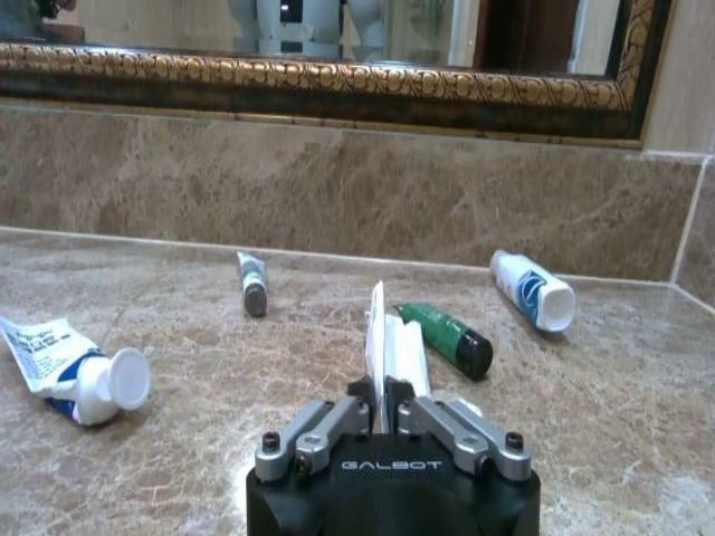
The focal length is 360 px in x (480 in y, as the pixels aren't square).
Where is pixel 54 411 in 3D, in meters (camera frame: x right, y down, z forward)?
(-0.196, 0.064, 0.231)

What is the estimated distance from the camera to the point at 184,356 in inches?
11.27

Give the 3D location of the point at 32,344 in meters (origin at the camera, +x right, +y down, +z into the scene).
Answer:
(-0.254, 0.039, 0.280)

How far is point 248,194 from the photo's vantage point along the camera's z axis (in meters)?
0.47

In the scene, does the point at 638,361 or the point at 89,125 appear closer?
the point at 638,361

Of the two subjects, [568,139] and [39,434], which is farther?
[568,139]

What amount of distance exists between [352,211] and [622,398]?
313mm

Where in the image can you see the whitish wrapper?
(380,336)

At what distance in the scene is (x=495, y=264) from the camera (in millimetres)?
439

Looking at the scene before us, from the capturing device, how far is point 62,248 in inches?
17.78

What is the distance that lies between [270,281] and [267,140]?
13.8 cm

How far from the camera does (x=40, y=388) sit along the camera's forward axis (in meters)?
0.23

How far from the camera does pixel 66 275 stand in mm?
394

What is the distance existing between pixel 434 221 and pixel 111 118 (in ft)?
1.38

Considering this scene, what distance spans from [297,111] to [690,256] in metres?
0.50

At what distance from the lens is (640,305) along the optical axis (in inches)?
16.21

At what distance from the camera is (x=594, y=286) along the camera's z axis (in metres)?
0.45

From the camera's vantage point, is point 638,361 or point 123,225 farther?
point 123,225
